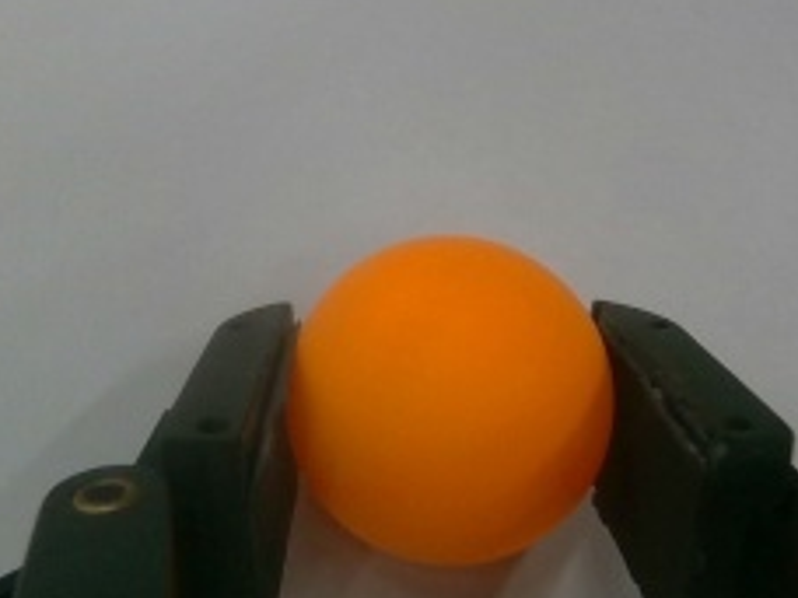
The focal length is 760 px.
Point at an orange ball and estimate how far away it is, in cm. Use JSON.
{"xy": [453, 386], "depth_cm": 6.6}
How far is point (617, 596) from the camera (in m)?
0.104
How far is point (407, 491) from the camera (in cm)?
6.7
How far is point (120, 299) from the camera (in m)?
0.122
